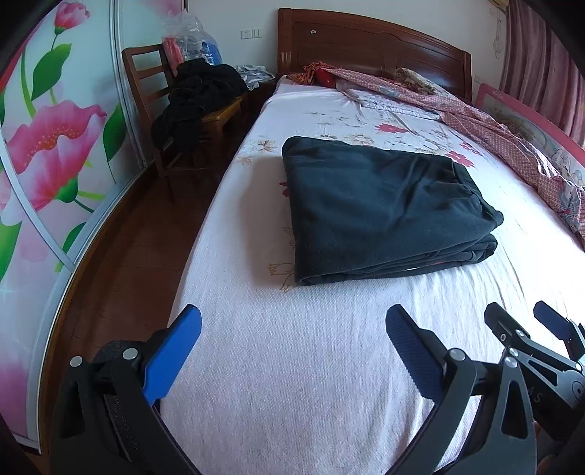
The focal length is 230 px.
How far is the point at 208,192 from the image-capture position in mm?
1166

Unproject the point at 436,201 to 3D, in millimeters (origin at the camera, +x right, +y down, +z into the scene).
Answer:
(188, -59, 245)

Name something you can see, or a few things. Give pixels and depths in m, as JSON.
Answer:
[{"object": "bed sheet", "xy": [293, 365], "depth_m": 0.170}, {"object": "pants", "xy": [380, 212], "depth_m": 0.228}]

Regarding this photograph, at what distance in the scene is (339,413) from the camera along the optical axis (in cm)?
14.0

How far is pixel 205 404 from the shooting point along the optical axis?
142mm

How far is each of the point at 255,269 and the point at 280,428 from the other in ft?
0.515

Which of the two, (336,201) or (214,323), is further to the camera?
(336,201)

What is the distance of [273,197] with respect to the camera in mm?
314

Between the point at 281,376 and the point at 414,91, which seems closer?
the point at 281,376

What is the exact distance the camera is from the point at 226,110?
80.0cm

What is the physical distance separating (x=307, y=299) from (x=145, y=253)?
3.220 feet

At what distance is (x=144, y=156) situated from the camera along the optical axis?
108.1cm

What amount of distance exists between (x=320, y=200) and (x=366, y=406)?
202 mm

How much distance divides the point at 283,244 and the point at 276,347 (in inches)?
4.65

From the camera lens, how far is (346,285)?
22.1 centimetres

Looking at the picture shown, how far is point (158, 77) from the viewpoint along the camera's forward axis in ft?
2.473

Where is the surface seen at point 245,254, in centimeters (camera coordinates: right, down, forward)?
(-5.1, 0.8, 24.6)

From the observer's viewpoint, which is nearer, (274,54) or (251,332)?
(251,332)
